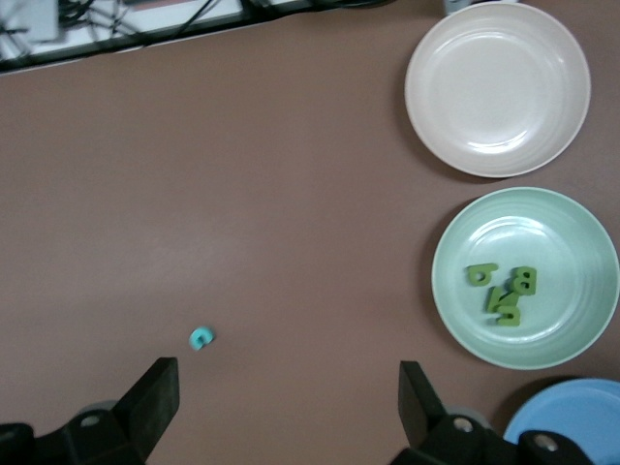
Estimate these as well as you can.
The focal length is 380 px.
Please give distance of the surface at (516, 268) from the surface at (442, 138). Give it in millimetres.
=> Roughly 172 mm.
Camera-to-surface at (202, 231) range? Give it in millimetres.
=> The camera is 459 mm from the surface at (202, 231).
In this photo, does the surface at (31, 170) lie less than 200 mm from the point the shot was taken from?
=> No.
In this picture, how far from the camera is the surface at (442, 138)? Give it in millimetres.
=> The surface at (442, 138) sits about 433 mm away.
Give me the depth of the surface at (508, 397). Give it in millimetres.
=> I'd say 428 mm.
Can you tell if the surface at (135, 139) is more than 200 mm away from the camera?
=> Yes.
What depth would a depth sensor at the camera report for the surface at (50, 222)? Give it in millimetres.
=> I'd estimate 474 mm.
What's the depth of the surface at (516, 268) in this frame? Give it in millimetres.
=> 423 mm.
